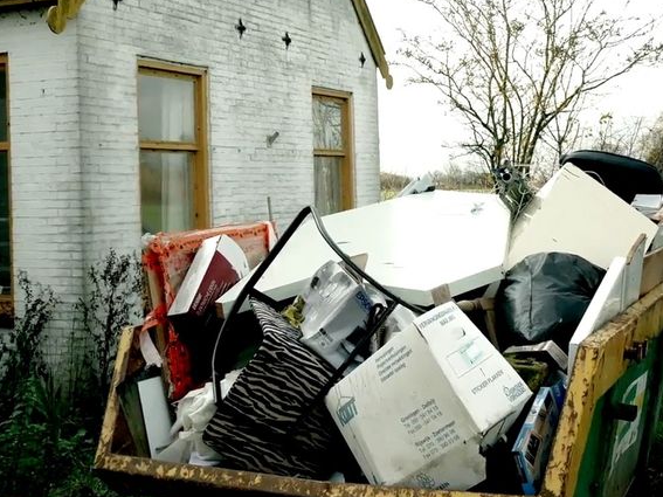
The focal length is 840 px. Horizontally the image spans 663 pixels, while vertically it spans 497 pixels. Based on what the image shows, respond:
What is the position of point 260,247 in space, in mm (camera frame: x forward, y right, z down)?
(4060, -345, -7)

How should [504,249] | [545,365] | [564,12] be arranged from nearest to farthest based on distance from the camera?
[545,365], [504,249], [564,12]

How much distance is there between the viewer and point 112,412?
3.13 m

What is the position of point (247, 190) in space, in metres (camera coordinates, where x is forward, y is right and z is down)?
(8.68, -0.87, -0.61)

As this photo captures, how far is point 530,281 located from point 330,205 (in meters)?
6.93

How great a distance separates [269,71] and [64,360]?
386 cm

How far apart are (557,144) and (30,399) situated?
1134cm

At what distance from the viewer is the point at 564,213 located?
4.31 m

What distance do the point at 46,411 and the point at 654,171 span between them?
14.6ft

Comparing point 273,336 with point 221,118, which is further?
point 221,118

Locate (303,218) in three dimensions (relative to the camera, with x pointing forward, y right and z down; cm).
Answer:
(315, -11, -12)

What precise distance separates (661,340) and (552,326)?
156 centimetres

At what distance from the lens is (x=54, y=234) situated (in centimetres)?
683

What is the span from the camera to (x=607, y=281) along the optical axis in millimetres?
3302

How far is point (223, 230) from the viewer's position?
12.6ft

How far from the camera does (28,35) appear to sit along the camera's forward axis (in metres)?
6.76

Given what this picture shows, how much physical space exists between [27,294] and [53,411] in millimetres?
1220

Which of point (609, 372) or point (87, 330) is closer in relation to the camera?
point (609, 372)

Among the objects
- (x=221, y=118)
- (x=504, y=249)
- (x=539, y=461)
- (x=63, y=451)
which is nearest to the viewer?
(x=539, y=461)

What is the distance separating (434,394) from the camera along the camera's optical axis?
249 centimetres

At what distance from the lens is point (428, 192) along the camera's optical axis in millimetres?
5368

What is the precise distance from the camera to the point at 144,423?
10.5 ft

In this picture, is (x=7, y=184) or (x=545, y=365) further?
(x=7, y=184)
